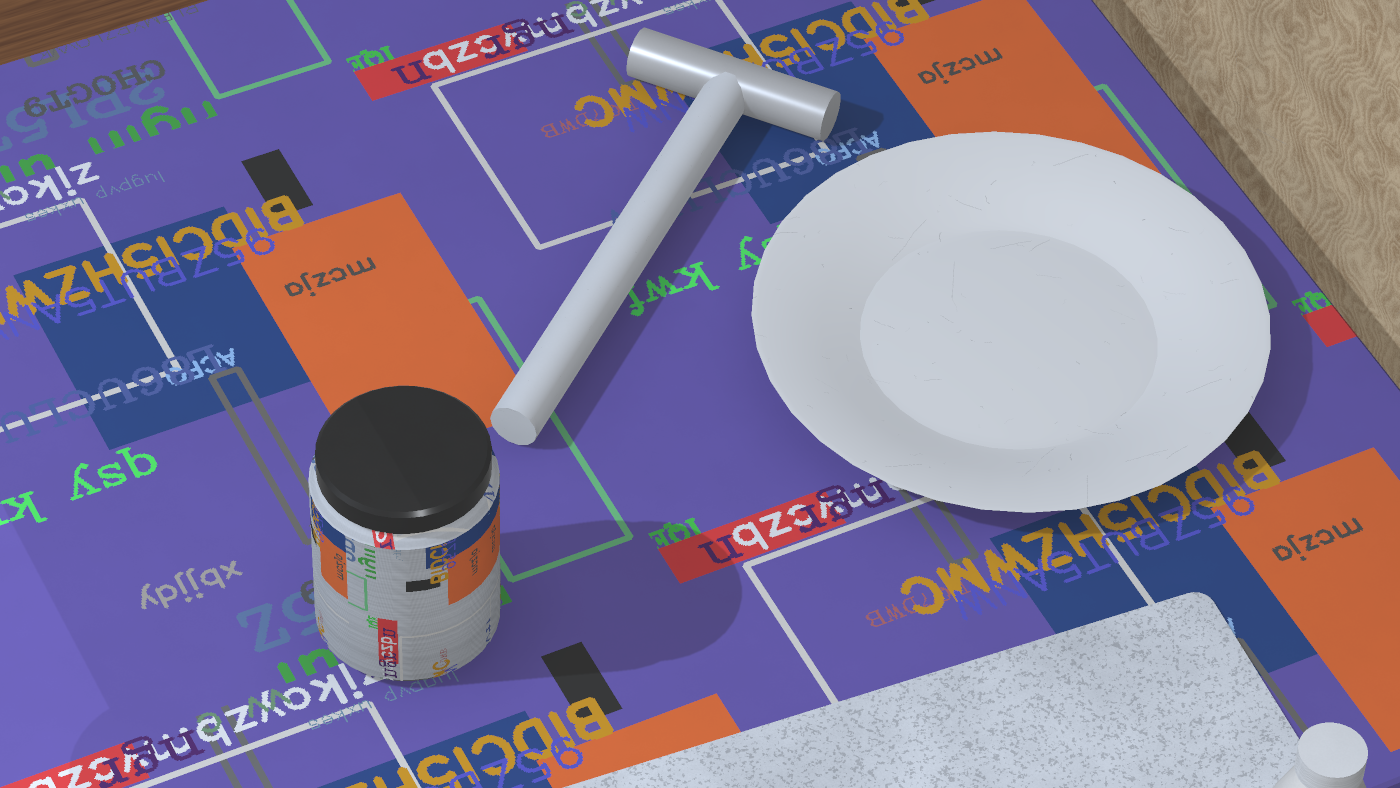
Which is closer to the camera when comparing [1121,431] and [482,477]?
[482,477]

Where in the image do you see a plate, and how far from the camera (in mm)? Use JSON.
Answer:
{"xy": [1011, 322], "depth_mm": 2429}

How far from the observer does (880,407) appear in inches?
93.87

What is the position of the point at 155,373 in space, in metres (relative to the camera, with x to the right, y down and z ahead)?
(-0.269, -0.010, 2.395)

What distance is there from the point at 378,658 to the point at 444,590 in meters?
0.056

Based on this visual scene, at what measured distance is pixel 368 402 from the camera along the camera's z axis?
2225 mm

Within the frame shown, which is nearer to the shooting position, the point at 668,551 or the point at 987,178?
the point at 668,551

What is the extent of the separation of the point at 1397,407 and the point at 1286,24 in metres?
0.210

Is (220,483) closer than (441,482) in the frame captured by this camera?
No

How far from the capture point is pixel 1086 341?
7.944 ft

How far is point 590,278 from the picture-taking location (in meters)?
2.412

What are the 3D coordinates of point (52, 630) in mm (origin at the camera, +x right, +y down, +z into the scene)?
(-305, 111, 2285)

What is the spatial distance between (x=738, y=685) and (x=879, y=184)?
1.061 ft

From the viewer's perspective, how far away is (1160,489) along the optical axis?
7.750 feet

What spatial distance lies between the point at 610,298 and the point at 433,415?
21.2cm

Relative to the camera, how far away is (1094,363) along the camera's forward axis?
2411 millimetres

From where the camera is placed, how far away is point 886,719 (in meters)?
2.261

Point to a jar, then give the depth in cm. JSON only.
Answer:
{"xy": [405, 533], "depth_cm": 218.9}

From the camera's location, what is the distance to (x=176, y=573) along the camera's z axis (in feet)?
7.579
